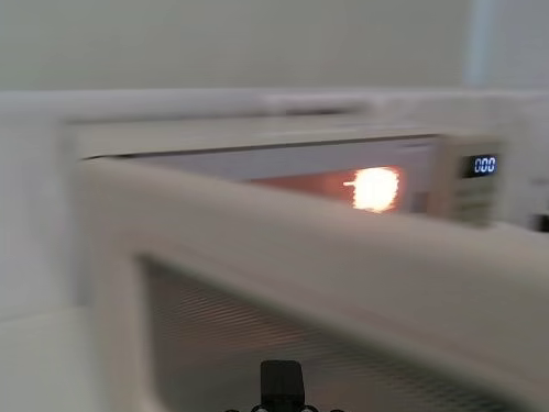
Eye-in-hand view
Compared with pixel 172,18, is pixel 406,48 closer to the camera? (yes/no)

no

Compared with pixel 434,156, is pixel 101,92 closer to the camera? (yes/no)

no

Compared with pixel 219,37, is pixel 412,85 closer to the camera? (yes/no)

no

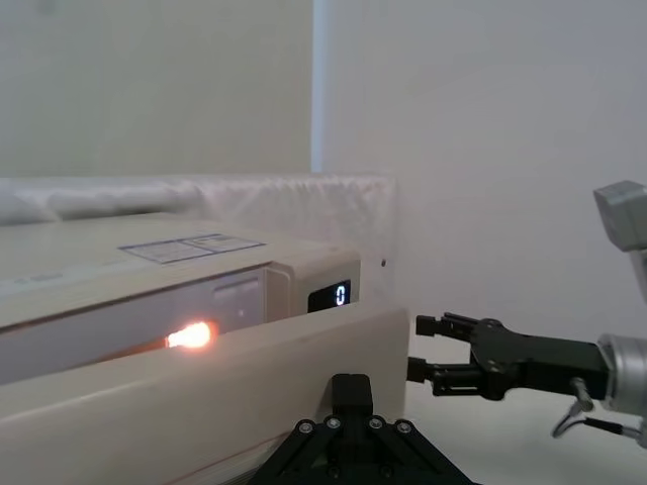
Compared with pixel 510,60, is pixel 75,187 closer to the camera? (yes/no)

yes

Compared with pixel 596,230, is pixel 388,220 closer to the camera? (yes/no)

no

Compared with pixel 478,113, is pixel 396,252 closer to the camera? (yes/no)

no

